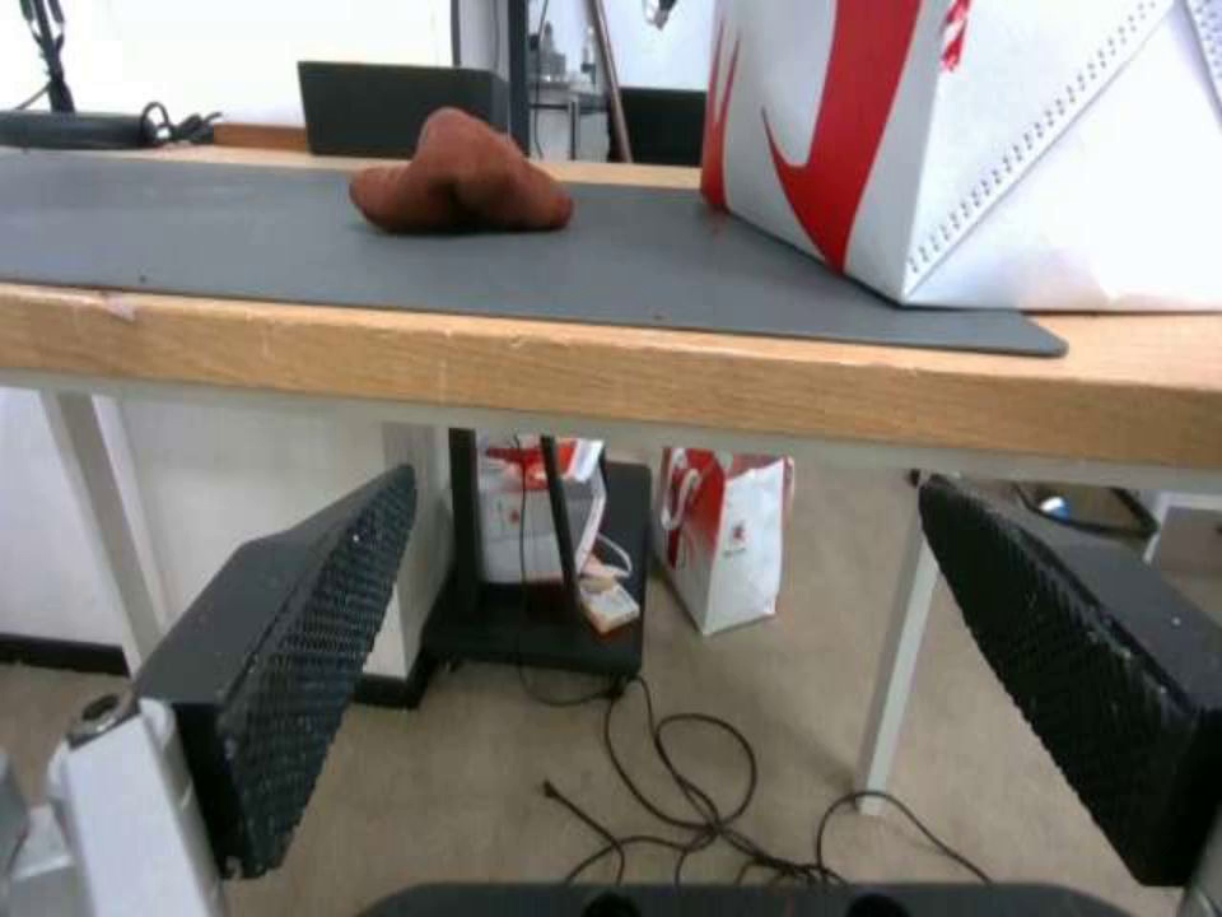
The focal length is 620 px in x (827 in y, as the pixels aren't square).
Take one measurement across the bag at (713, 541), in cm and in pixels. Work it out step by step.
Physical size ≈ 31.5 cm
Edge pixels: (655, 535), (782, 550)
Size in pixels = √((782 - 655)² + (550 - 535)²) = 128 px
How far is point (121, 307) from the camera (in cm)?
25.0
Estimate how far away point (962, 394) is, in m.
0.239
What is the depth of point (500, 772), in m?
1.065
